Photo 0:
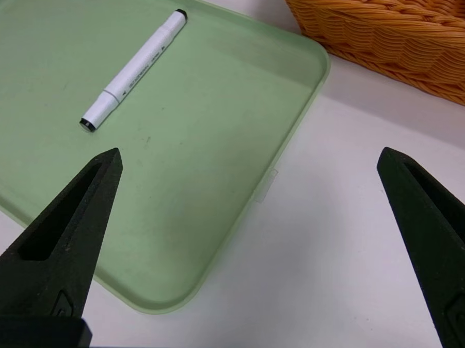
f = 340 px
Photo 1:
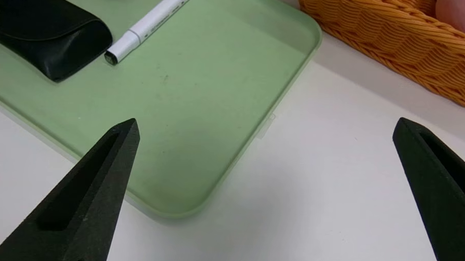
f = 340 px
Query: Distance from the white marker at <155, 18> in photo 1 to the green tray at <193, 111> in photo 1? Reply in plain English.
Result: The distance is about 11.1 cm.
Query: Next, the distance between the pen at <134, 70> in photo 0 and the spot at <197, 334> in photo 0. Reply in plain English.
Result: I get 22.7 cm.
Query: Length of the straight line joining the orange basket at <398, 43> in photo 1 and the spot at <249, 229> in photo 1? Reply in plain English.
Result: approx 22.9 cm
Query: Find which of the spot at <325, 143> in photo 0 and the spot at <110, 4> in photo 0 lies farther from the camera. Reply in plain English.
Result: It's the spot at <110, 4> in photo 0.
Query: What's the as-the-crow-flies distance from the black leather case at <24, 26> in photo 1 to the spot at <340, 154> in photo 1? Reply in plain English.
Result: Estimated: 31.3 cm.
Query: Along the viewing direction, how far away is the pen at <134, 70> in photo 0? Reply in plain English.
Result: It's roughly 30.2 cm from the lens.
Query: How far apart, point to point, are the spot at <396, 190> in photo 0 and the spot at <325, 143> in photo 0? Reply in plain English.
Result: Around 17.6 cm, point to point.
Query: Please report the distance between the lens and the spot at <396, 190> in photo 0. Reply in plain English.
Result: The depth is 10.6 cm.
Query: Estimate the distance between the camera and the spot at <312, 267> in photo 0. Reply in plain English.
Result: 23.8 cm or so.
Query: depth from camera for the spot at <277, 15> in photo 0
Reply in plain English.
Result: Maybe 33.8 cm.
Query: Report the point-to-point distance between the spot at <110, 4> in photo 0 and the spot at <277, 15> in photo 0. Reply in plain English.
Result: It's about 18.2 cm.
